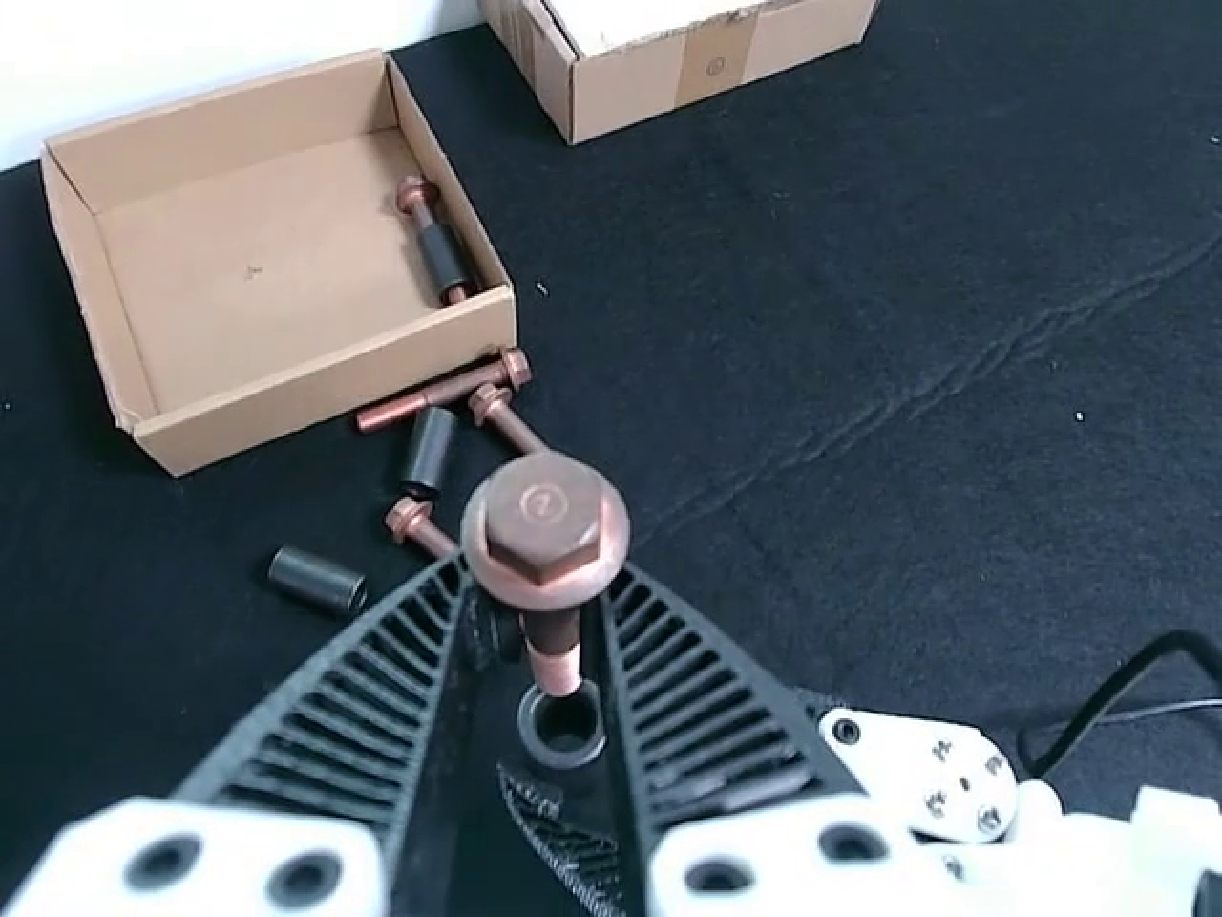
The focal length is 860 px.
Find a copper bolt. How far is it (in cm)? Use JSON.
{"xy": [543, 528], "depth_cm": 10.7}
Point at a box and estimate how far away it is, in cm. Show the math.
Pixel: (327, 392)
Edges: (84, 318), (454, 180)
Apparent size = sqrt((454 - 84)^2 + (318 - 180)^2) = 395 px
True size: about 15.8 cm
Distance = focal length * true size / apparent size = 860 * 15.8 / 395 = 34.4 cm
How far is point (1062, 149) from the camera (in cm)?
45.1
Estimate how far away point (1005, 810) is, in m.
0.162
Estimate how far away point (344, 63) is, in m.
0.393
